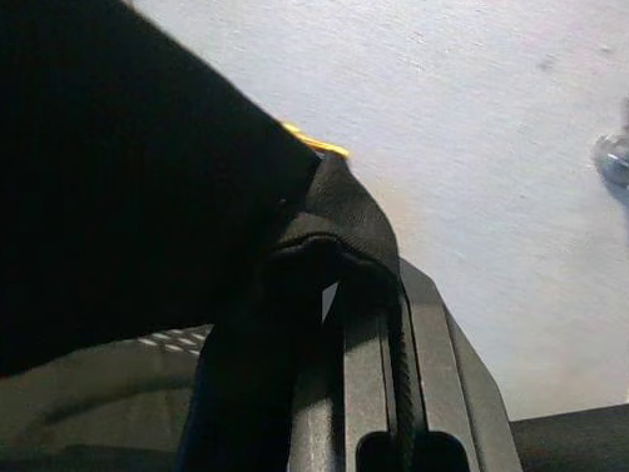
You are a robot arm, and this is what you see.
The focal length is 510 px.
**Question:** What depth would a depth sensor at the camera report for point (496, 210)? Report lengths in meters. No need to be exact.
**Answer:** 0.47 m

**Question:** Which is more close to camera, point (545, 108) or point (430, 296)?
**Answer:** point (430, 296)

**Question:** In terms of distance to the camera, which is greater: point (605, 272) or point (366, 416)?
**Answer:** point (605, 272)

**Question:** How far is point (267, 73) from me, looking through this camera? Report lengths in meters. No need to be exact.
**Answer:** 0.53 m

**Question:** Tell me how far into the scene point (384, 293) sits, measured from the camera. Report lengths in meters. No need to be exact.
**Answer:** 0.08 m

